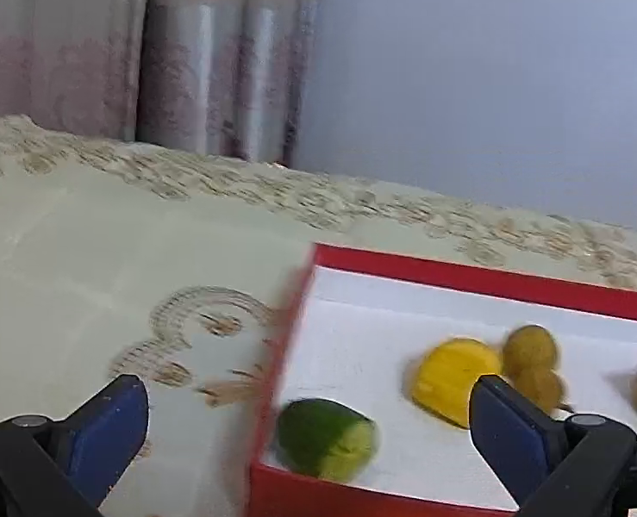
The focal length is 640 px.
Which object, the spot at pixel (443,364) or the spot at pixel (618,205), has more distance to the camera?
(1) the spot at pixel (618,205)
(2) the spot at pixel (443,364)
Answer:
(1)
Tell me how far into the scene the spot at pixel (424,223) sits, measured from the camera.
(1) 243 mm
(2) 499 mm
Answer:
(2)
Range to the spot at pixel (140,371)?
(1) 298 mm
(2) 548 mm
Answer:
(1)
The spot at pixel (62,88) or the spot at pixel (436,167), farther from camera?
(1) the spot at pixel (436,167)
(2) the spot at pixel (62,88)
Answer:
(1)
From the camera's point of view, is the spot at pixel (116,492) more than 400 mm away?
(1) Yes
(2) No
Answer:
(2)
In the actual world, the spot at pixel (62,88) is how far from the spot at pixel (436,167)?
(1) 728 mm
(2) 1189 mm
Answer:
(1)
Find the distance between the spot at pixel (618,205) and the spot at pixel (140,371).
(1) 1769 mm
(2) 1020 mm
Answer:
(2)
